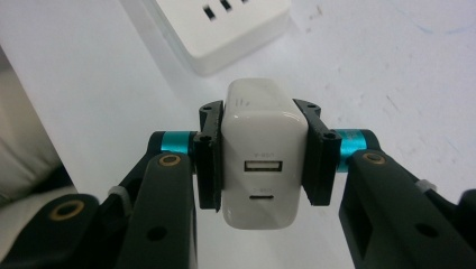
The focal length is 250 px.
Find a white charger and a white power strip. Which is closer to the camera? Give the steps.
White charger: pixel (263, 123), depth ≈ 8.8 cm
White power strip: pixel (219, 29), depth ≈ 17.2 cm
Depths: 8.8 < 17.2
Answer: white charger
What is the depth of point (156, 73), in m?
0.200
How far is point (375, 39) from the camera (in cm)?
20.0
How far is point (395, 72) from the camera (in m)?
0.193
